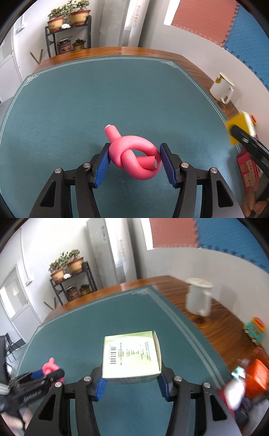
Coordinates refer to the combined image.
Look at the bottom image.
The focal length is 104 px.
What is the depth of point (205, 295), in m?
0.21
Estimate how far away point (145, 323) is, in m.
0.28
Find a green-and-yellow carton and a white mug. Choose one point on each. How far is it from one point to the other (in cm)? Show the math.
Green-and-yellow carton: at (132, 354), depth ≈ 9.1 cm
White mug: at (198, 298), depth ≈ 23.4 cm
Difference across the image ≈ 22.0 cm
Depth difference = 23.4 - 9.1 = 14.3 cm
Distance = √(difference across the image² + depth difference²) = √(22.0² + 14.3²) = 26.2 cm
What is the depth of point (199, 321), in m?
0.25
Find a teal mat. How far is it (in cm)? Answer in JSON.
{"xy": [83, 326], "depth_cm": 33.6}
